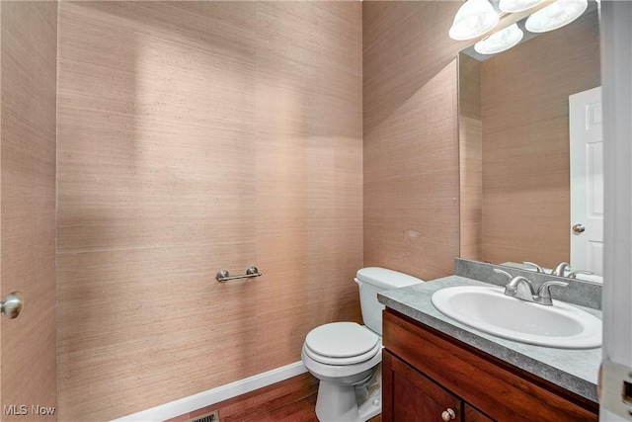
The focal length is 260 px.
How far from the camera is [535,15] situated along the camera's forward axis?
41.3 inches

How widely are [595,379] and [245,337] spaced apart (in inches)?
59.8

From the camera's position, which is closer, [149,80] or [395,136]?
[149,80]

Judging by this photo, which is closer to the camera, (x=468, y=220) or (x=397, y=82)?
(x=468, y=220)

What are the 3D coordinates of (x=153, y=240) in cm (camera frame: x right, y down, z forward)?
(-86, 16, 136)

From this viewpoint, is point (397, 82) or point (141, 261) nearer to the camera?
point (141, 261)

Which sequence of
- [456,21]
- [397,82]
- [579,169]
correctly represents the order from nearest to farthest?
[579,169] → [456,21] → [397,82]

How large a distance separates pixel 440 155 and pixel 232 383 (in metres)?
1.79

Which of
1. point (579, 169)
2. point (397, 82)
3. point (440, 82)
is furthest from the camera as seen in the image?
point (397, 82)

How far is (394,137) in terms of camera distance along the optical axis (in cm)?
170

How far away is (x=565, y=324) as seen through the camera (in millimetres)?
824

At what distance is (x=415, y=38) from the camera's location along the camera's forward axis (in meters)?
1.54

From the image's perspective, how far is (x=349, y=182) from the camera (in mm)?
1949

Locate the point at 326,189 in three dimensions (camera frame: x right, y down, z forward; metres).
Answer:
(0.07, -0.16, 1.85)

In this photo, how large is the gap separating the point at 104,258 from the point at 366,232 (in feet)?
5.23

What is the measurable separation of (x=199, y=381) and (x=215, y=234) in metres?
0.84

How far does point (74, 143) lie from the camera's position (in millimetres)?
1218

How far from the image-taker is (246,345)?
5.20 feet

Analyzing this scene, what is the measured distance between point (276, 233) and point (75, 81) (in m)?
1.24

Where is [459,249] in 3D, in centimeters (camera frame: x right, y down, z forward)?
(73, 20, 131)

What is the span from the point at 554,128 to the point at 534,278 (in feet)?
1.96

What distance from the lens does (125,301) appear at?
51.5 inches

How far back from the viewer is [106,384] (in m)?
1.28
